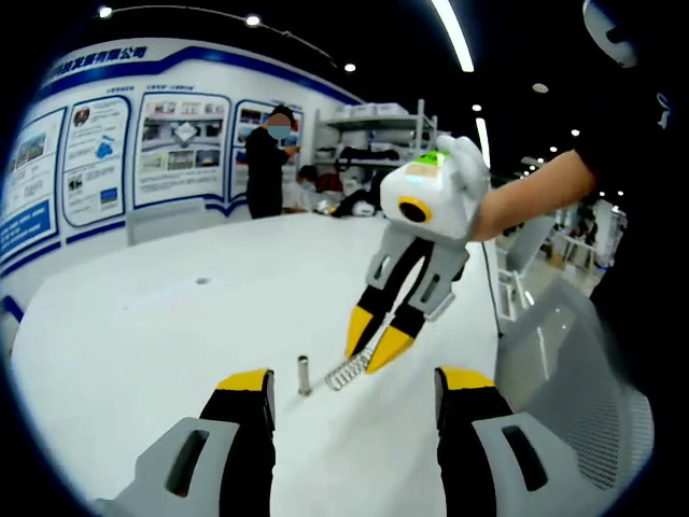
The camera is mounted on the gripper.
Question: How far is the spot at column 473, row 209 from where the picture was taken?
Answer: Close to 15.5 cm.

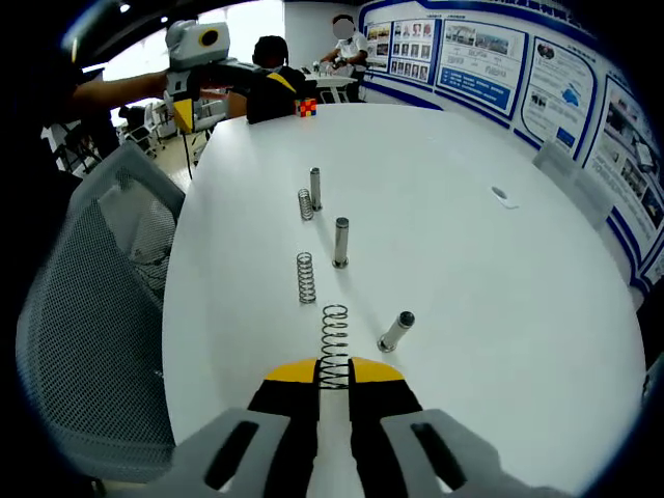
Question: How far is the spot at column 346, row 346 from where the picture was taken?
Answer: Close to 17.5 cm.

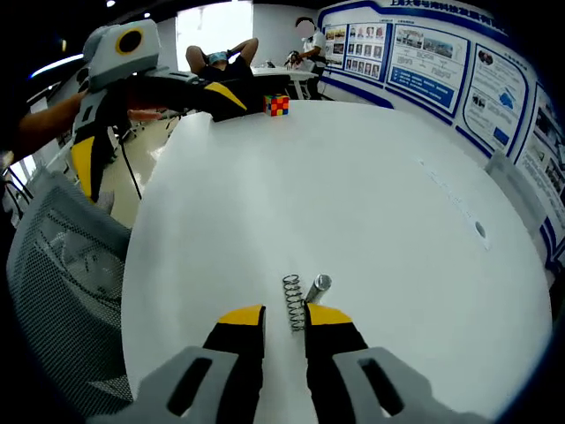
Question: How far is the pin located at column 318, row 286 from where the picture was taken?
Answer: Close to 11.2 cm.

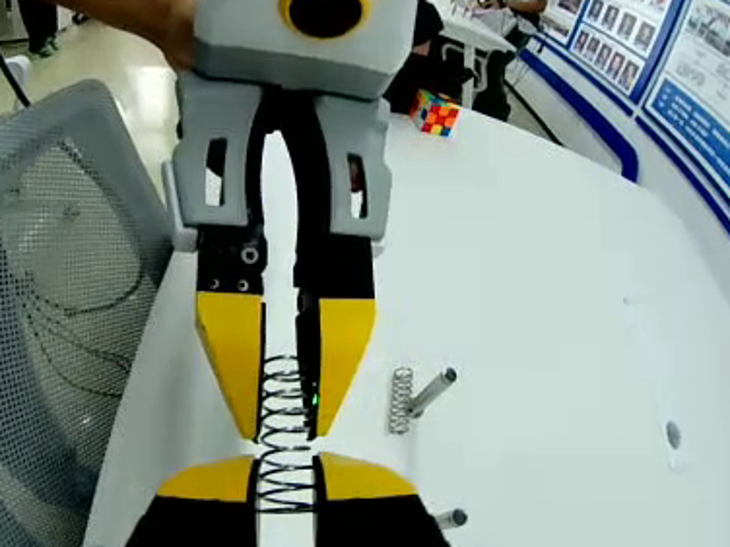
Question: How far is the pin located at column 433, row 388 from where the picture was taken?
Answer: Close to 27.3 cm.

